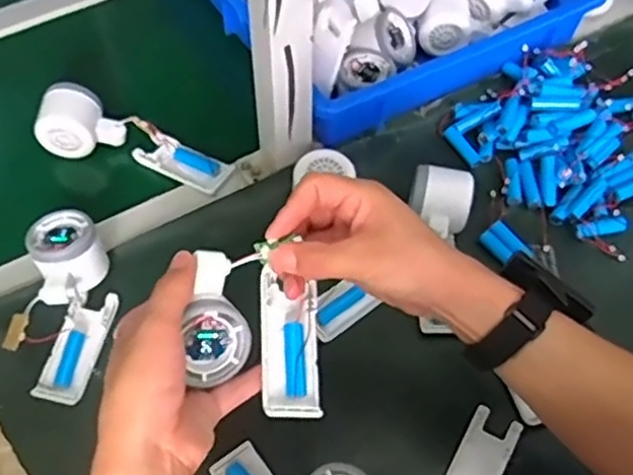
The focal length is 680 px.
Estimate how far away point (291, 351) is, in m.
0.451
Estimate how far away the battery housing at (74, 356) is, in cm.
58.9
